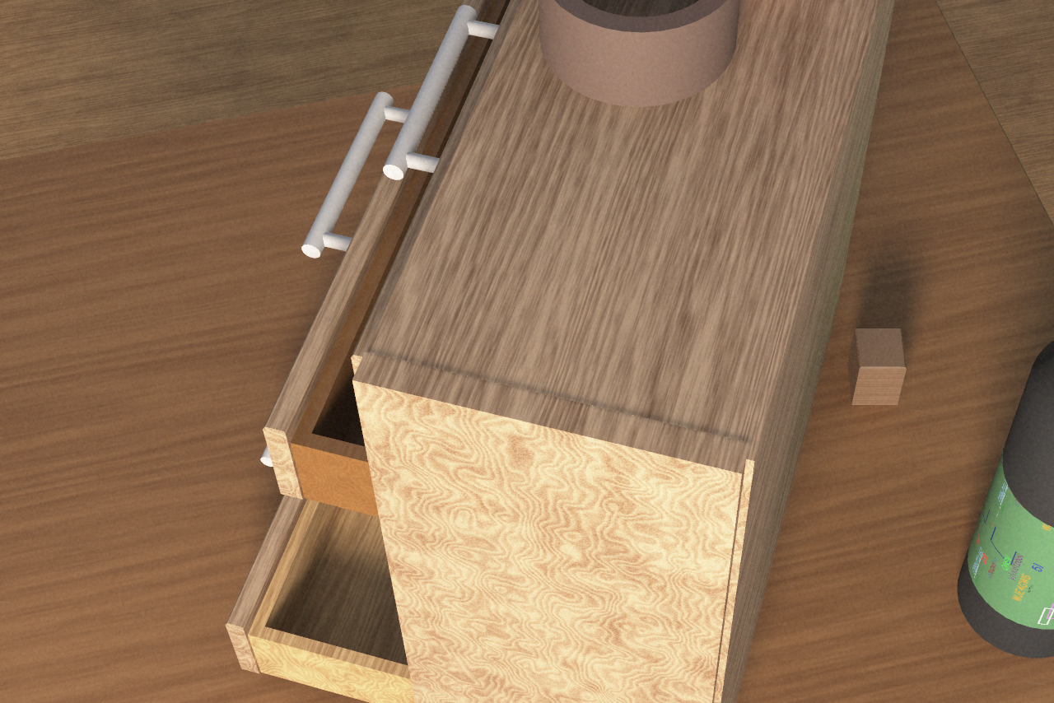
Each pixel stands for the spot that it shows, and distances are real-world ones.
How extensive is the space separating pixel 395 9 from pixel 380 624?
5.201ft

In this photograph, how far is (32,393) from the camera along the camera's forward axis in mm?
1251

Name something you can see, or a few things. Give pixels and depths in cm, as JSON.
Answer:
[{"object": "block", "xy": [876, 366], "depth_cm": 118.7}]

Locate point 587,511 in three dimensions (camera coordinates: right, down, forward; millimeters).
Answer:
(26, 70, 766)

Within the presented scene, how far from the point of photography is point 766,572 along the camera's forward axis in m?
1.094

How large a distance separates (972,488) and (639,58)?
1.672 feet

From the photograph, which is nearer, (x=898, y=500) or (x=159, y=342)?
(x=898, y=500)

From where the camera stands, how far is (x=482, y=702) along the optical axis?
38.16 inches

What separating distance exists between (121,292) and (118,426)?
12.0cm

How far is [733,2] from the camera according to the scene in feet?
2.641

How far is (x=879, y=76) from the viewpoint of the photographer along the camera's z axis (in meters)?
1.054

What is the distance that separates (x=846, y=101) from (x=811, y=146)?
0.034 metres

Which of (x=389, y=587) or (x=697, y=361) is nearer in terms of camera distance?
(x=697, y=361)

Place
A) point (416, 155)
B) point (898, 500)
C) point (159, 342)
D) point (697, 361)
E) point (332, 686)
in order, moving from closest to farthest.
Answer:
point (697, 361) → point (416, 155) → point (332, 686) → point (898, 500) → point (159, 342)

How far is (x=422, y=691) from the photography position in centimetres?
98.2

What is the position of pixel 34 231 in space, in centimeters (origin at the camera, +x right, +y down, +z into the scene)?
(-37.7, -9.2, 134.0)

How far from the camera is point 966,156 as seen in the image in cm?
135.5

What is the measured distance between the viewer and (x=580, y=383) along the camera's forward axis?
734 millimetres
